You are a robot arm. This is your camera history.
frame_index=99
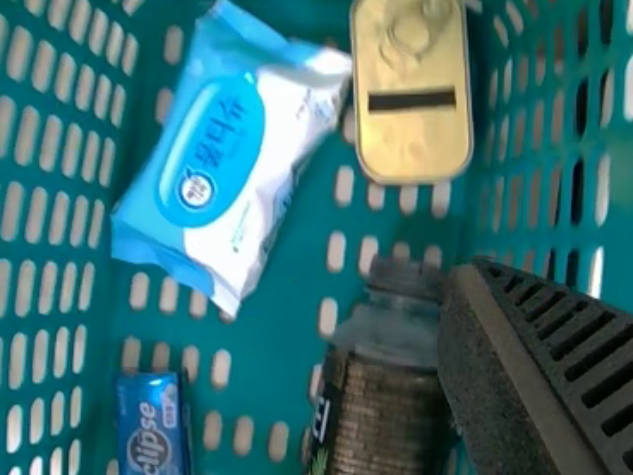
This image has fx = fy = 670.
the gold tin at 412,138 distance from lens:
33.2 centimeters
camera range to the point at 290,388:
37.8 centimeters
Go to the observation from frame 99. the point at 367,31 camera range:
33.8 centimeters
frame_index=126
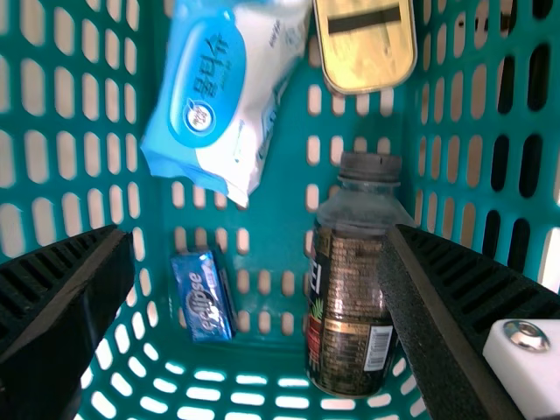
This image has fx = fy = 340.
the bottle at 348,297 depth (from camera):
21.1 centimeters
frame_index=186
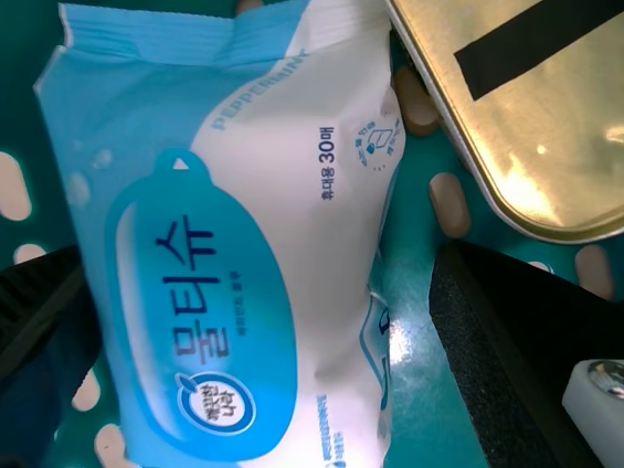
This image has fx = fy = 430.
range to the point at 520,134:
8.5 centimeters
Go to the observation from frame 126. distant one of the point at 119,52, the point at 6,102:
the point at 119,52
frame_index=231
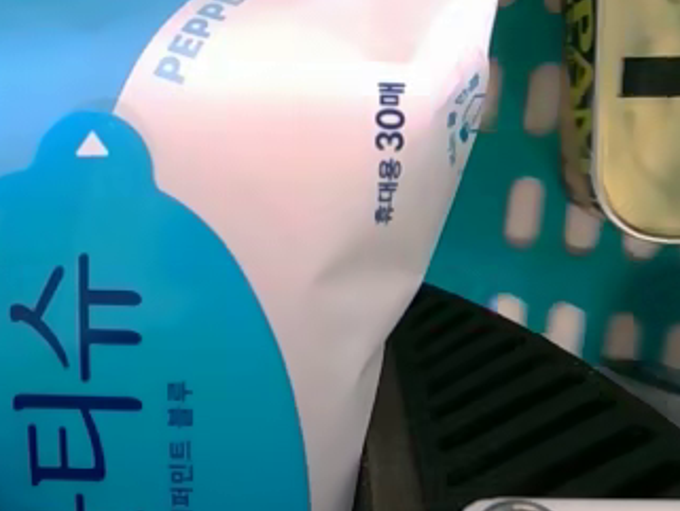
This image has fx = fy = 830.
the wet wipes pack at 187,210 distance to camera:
8.1 centimeters
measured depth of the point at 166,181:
8.0 centimeters
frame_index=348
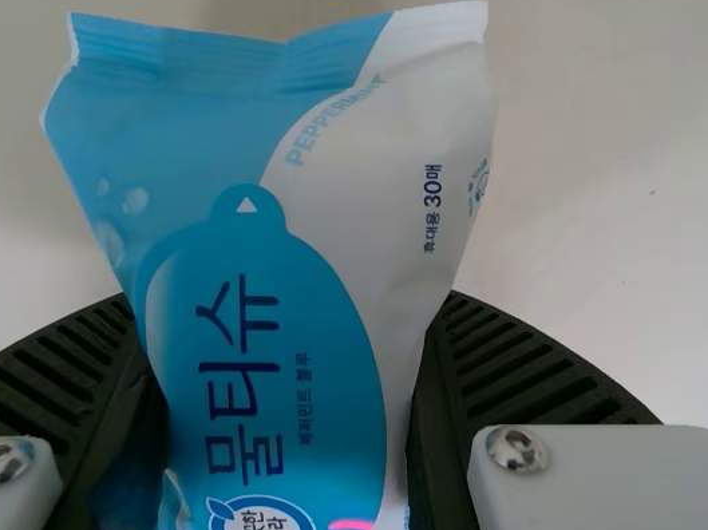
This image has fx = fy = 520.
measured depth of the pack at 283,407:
8.9 centimeters
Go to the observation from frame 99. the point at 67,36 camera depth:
29.8 centimeters
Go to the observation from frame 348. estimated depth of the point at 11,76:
13.2 centimeters
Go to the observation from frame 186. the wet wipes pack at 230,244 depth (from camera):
9.3 centimeters
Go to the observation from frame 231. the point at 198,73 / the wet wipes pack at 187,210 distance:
1.4 centimeters
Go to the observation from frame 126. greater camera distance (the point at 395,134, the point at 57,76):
the point at 395,134
